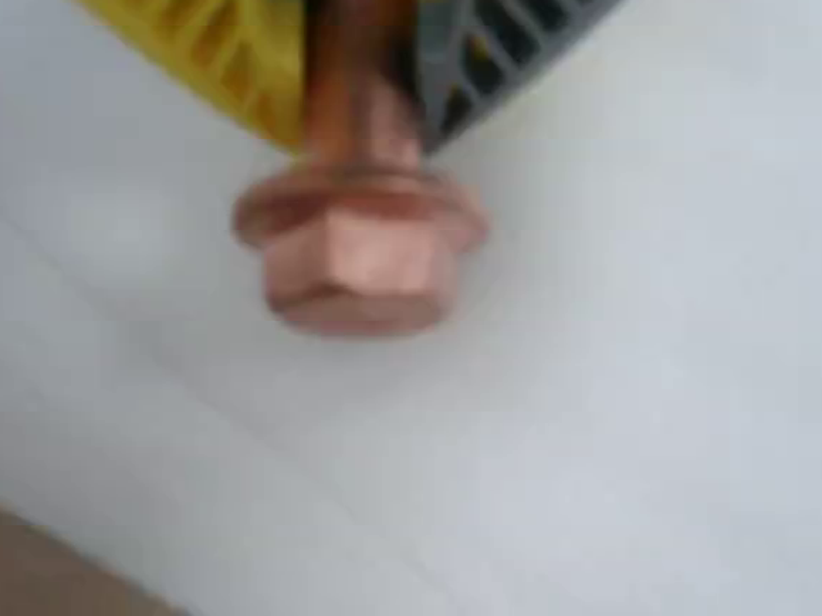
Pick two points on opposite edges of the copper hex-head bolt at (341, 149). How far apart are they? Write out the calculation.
Actual size: about 5.0 cm
Edges: (308, 8), (386, 334)
Size in the image = sqrt((386 - 308)^2 + (334 - 8)^2) = 335 px
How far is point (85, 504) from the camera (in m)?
0.118
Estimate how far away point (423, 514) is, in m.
0.127
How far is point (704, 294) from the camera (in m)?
0.129
